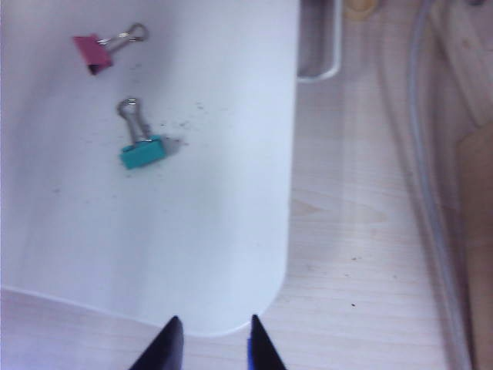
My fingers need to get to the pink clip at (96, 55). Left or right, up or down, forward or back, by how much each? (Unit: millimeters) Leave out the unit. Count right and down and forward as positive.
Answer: [-100, -31, 185]
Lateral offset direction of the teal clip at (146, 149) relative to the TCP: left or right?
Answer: left
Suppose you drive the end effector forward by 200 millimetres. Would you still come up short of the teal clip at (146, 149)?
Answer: no
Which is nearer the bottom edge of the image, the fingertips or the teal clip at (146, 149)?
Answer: the fingertips
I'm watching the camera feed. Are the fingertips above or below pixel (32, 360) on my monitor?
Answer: above
